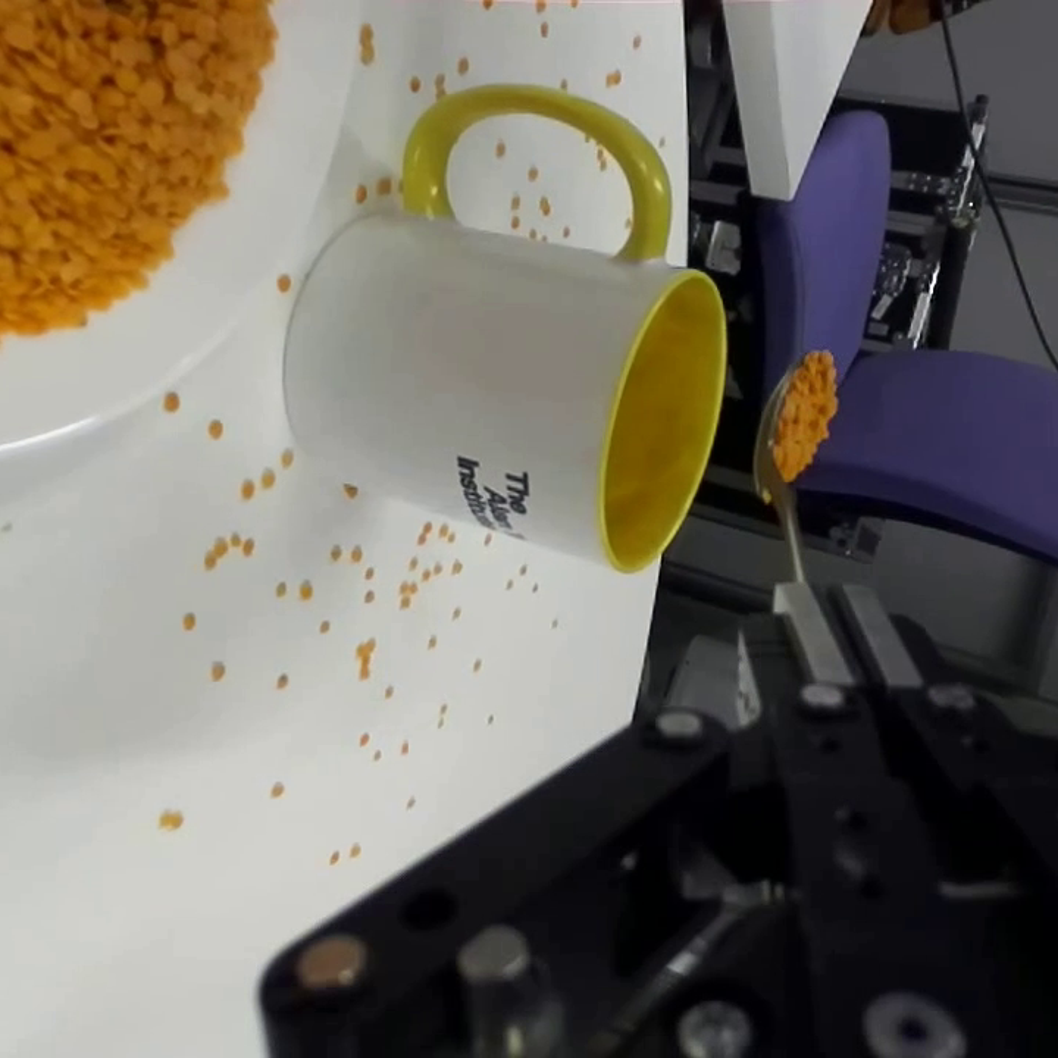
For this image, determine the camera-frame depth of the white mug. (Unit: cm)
Approximately 24.4 centimetres
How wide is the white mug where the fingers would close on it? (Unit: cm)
Approximately 11.5 centimetres
